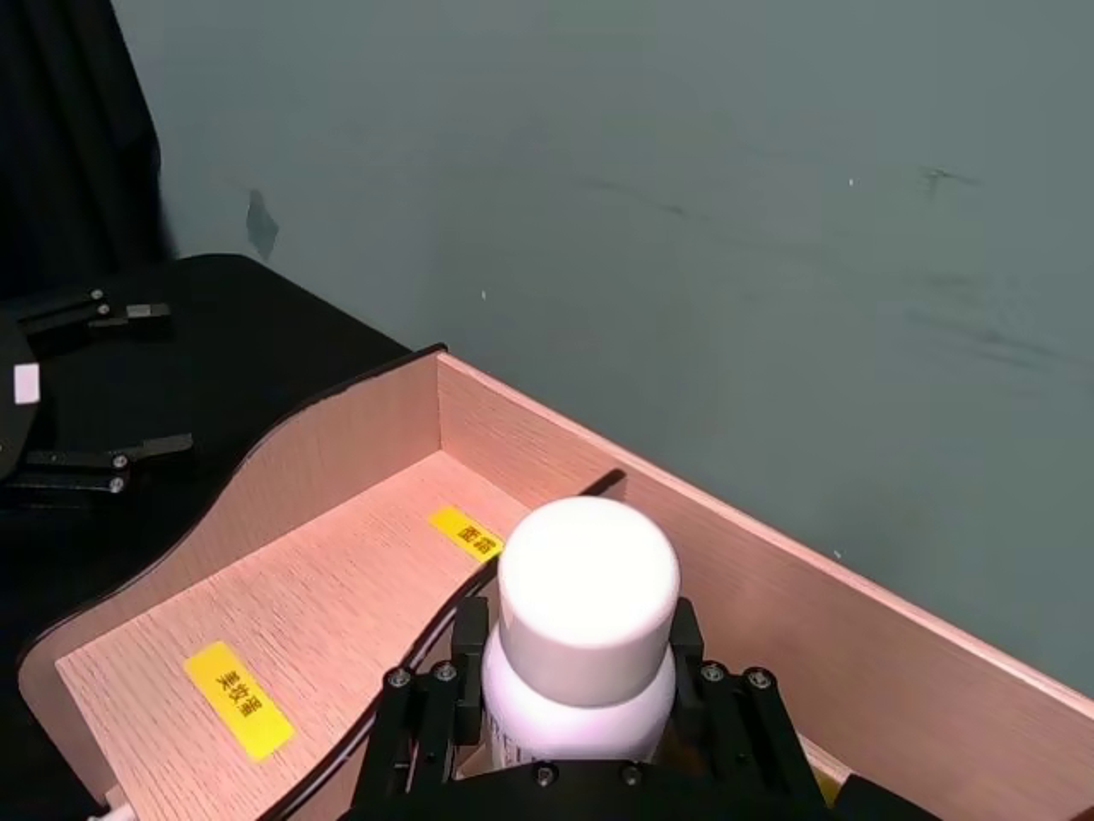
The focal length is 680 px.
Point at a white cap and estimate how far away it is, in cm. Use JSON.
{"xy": [587, 568], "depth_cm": 12.4}
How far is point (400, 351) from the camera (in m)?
0.586
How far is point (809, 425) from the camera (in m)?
0.361
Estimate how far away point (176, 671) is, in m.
0.225
